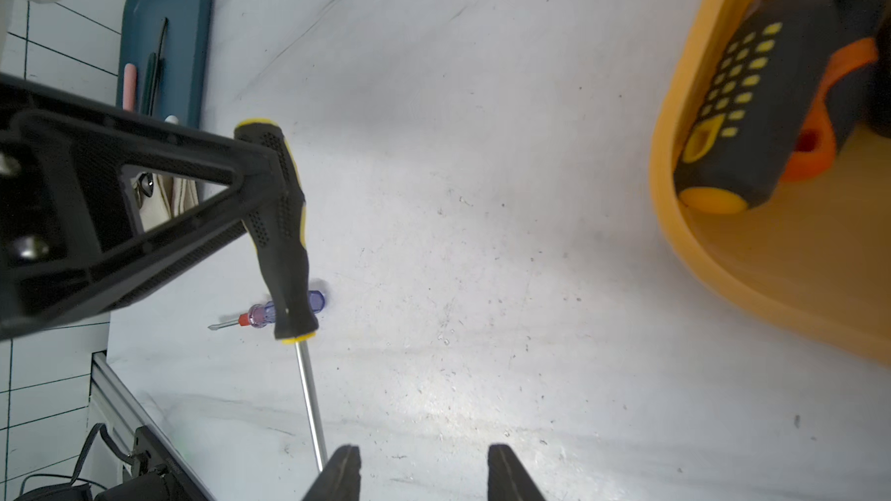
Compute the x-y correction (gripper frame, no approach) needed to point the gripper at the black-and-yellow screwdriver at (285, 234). Move the gripper 0.051 m left and 0.046 m up.
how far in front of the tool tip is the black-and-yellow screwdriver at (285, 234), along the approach 0.050 m.
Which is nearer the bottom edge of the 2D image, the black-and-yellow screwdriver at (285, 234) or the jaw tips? The jaw tips are nearer the bottom of the 2D image than the black-and-yellow screwdriver at (285, 234).
